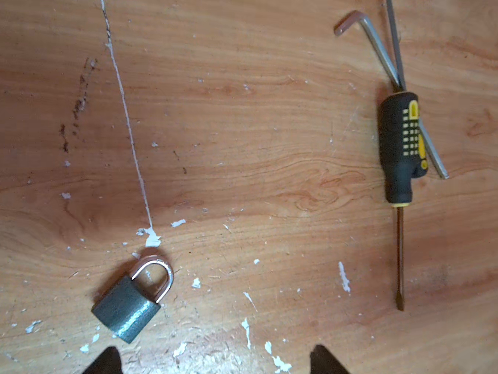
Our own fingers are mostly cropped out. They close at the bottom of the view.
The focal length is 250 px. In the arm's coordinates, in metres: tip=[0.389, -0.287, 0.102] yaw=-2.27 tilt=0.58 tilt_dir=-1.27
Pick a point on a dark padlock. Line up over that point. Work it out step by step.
Dark padlock: at (124, 310)
Where the gripper would land: (168, 295)
Error right in the image ≈ -0.029 m
Error up in the image ≈ -0.002 m
Image right, in the arm's axes = (cos(yaw), sin(yaw)) = (cos(-2.27), sin(-2.27)) = (-0.644, -0.765)
Image up, in the arm's axes = (-sin(yaw), cos(yaw)) = (0.765, -0.644)
Move = error right × image right + error up × image up = -0.029 × (-0.644, -0.765) + (-0.002) × (0.765, -0.644) = (0.017, 0.023) m
Goal = tip + move = (0.389, -0.287) + (0.017, 0.023) = (0.406, -0.264) m
Distance to move = √(0.017² + 0.023²) = 0.029 m
Already lined up (within 0.02 m)? 0.029 ≥ 0.02, so no
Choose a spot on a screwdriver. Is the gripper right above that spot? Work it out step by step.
Screwdriver: at (403, 154)
Where the gripper would land: (168, 295)
Error right in the image ≈ 0.202 m
Error up in the image ≈ 0.103 m
Image right, in the arm's axes = (cos(yaw), sin(yaw)) = (cos(-2.27), sin(-2.27)) = (-0.644, -0.765)
Image up, in the arm's axes = (-sin(yaw), cos(yaw)) = (0.765, -0.644)
Move = error right × image right + error up × image up = 0.202 × (-0.644, -0.765) + 0.103 × (0.765, -0.644) = (-0.051, -0.221) m
Goal = tip + move = (0.389, -0.287) + (-0.051, -0.221) = (0.338, -0.508) m
Distance to move = √((-0.051)² + (-0.221)²) = 0.227 m
Lined up (within 0.02 m)? 0.227 ≥ 0.02, so no
